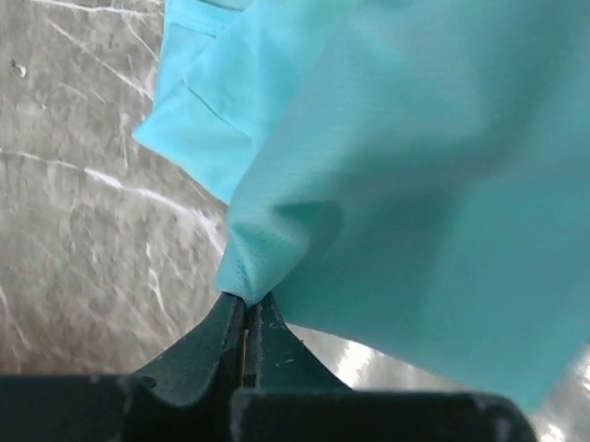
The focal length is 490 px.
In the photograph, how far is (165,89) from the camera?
0.272 m

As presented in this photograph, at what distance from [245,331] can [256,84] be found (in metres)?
0.168

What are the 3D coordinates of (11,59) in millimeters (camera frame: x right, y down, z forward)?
(-190, -109, 321)

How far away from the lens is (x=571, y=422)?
0.215m

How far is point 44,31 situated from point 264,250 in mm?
263

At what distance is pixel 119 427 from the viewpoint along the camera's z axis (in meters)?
0.034

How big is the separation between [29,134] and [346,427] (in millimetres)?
350

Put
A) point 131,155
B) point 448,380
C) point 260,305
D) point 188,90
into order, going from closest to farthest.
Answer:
point 260,305 → point 448,380 → point 188,90 → point 131,155

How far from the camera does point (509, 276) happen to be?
21.3 cm

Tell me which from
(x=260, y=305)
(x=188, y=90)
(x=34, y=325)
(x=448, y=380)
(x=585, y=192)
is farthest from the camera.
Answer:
(x=34, y=325)

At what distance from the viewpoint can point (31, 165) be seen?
323mm

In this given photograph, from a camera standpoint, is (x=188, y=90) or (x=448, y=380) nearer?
(x=448, y=380)

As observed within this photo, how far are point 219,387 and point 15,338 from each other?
0.341 m

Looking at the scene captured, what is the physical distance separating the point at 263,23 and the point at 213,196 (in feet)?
0.308

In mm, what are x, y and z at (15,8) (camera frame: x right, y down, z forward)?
(-184, -140, 315)

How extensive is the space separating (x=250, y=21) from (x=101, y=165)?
5.08 inches

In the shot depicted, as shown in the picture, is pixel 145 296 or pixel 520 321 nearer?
pixel 520 321

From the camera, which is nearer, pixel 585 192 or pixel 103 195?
pixel 585 192

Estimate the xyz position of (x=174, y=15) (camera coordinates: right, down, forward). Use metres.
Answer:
(-0.066, -0.112, 0.266)

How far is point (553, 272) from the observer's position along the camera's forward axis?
21.0cm

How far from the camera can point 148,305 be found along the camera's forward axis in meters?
0.297

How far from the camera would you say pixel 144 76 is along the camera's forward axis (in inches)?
11.13

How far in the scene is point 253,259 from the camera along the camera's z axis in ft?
0.444
